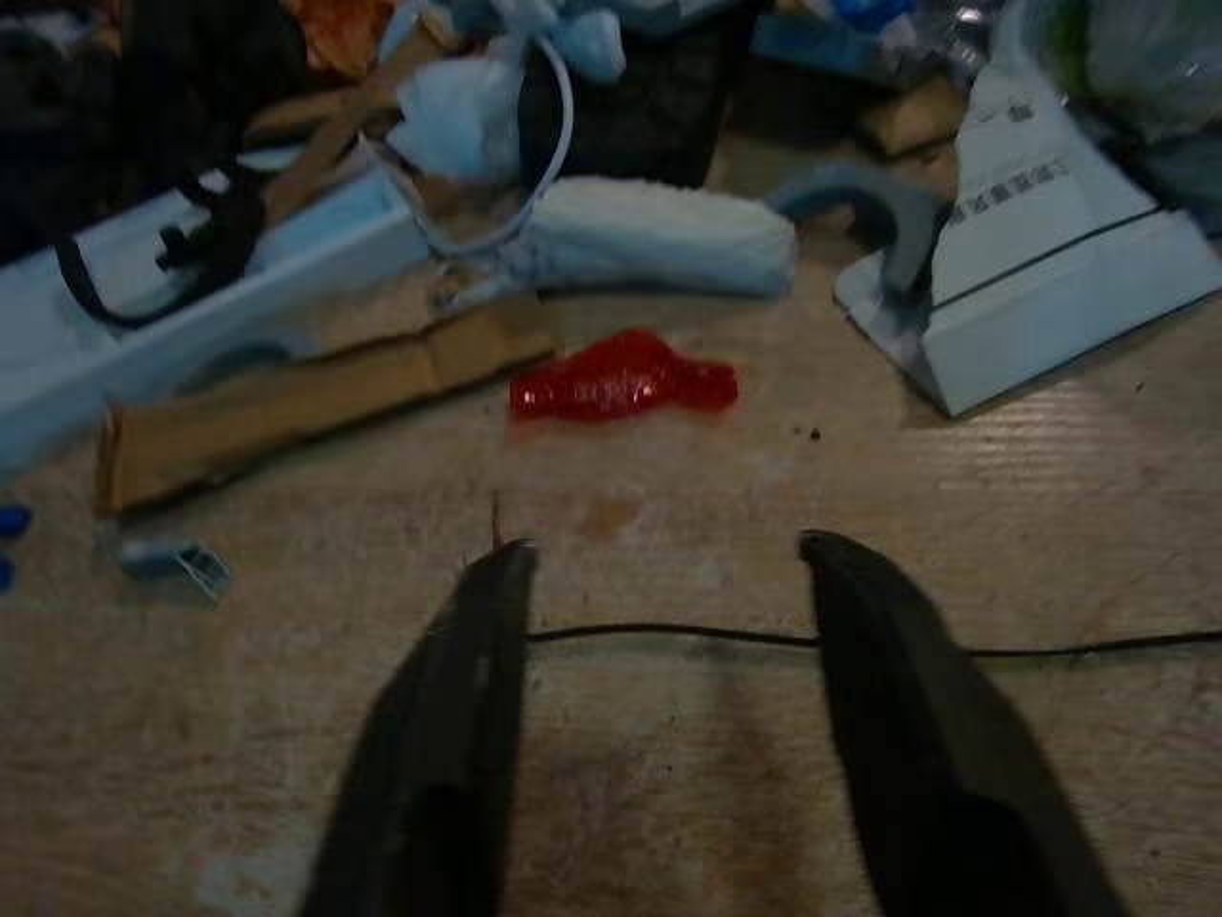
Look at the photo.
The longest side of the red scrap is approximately 6.1 centimetres.
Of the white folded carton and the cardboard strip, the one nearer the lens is the white folded carton.
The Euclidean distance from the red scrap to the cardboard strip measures 9.7 centimetres.
